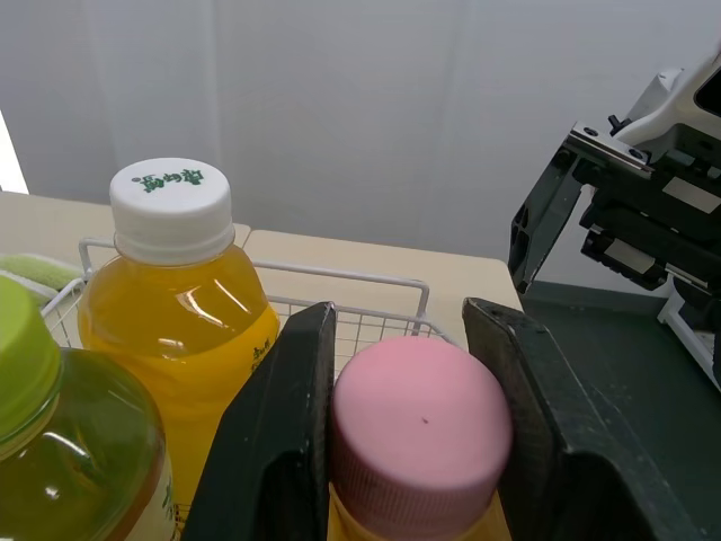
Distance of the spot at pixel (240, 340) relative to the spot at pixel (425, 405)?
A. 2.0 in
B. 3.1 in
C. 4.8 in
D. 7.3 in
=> B
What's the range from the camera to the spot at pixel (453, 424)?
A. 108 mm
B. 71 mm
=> B
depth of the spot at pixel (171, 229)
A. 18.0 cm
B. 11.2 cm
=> B
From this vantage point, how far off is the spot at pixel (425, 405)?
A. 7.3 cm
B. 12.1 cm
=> A
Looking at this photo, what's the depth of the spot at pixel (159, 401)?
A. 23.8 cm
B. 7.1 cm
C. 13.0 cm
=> C
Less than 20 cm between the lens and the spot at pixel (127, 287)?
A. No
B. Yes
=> B
